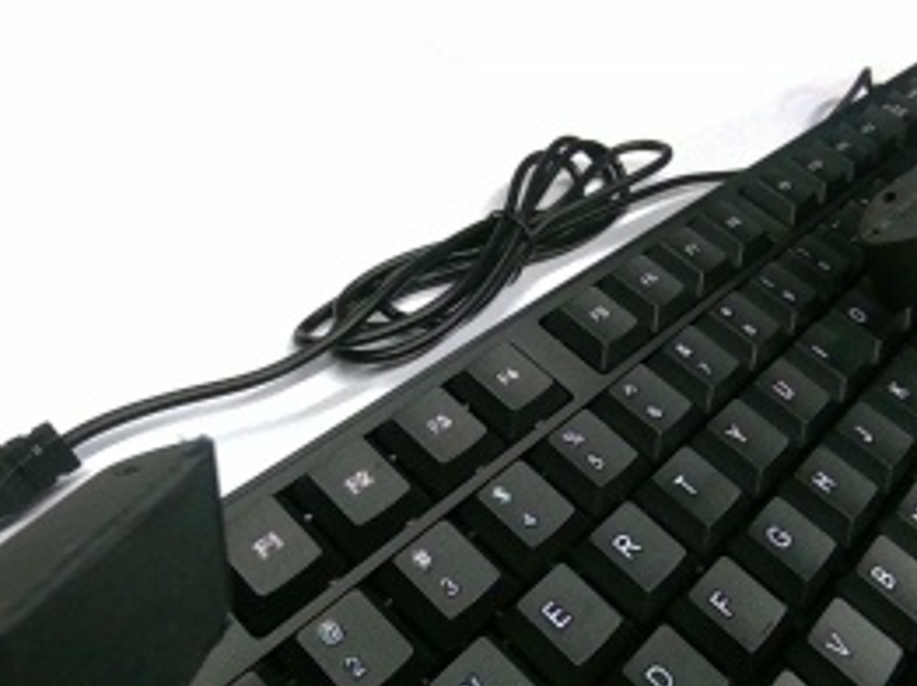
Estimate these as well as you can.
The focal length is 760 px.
If the arm drove the camera straight at either of the keys at pixel 617,579 or the coil at the same speed, which would leave more time to stop before impact?
1. the coil 2. the keys
1
If the image is covered over from the bottom upward, is the keys at pixel 617,579 hidden before the coil?
1. yes 2. no
1
If the screen darkens row by row starting at the bottom, which of the coil or the keys at pixel 617,579 goes dark first?
1. the coil 2. the keys
2
